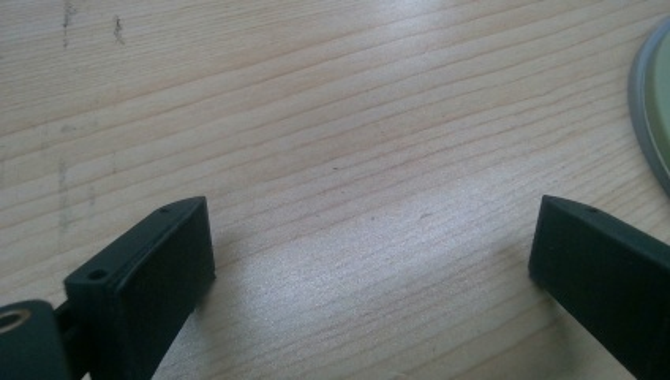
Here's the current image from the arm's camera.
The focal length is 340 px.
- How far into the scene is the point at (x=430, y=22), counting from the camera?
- around 147 mm
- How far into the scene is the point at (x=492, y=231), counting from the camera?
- around 106 mm
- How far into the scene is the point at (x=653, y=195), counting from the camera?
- around 111 mm
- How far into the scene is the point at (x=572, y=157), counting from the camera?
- around 117 mm
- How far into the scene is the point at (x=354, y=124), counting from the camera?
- around 124 mm
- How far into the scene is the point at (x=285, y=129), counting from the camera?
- around 123 mm
